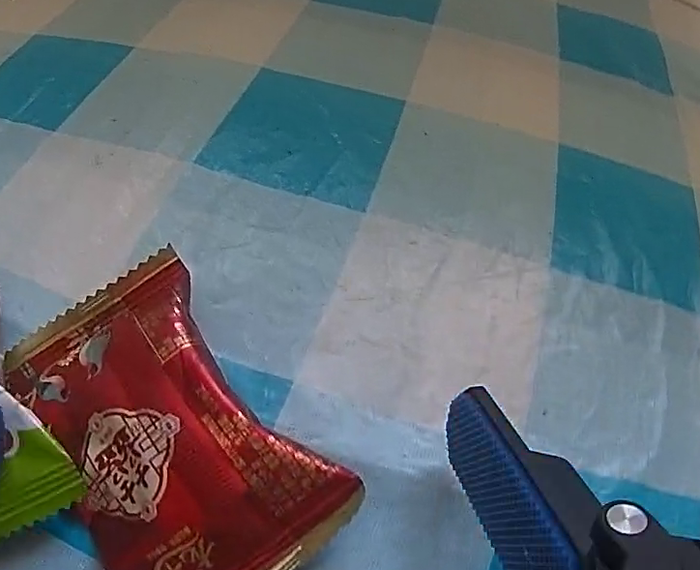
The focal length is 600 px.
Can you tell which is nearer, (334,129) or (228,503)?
(228,503)

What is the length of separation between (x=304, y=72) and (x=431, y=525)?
0.525ft

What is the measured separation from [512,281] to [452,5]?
0.493ft

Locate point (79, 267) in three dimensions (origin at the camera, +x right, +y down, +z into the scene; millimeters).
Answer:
(-74, -4, 153)

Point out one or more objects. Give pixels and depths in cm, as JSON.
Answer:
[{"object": "red wrapper", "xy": [188, 447], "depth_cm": 10.8}]

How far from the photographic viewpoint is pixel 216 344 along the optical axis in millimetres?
143

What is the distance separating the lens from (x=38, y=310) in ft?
0.47

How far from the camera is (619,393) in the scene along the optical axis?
0.469 ft

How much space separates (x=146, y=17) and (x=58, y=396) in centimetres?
18.3

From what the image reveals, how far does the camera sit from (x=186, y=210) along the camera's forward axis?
167mm

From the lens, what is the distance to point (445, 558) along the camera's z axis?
118mm

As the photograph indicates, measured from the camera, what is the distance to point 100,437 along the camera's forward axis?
0.11 meters

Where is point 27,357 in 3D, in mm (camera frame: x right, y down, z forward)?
(-75, 19, 126)

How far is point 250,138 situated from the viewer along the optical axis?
0.19m

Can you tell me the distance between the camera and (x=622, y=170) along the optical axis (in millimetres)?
191

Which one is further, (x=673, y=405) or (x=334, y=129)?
(x=334, y=129)

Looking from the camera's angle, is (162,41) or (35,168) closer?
(35,168)

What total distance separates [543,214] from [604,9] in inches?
6.28
